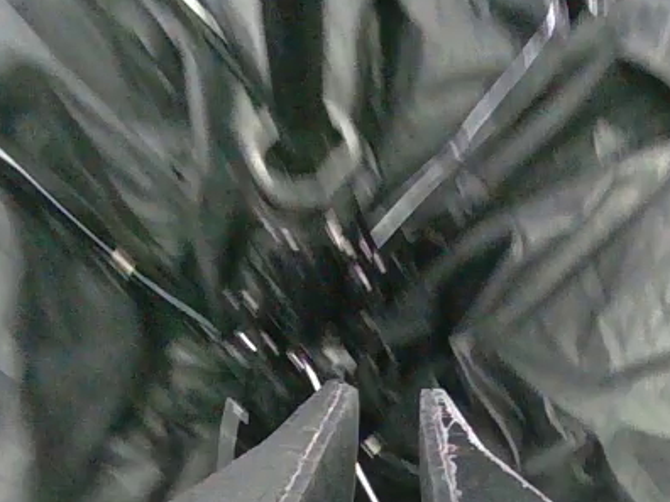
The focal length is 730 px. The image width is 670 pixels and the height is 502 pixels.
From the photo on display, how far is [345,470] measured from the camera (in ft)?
0.426

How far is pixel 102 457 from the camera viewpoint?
0.262 metres

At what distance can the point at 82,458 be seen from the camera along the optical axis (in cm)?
25.9

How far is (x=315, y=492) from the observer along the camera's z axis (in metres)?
0.094

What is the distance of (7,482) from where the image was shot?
0.827ft

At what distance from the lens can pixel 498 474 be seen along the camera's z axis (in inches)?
3.62

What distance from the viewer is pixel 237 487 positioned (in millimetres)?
90

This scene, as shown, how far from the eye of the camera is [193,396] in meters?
0.271
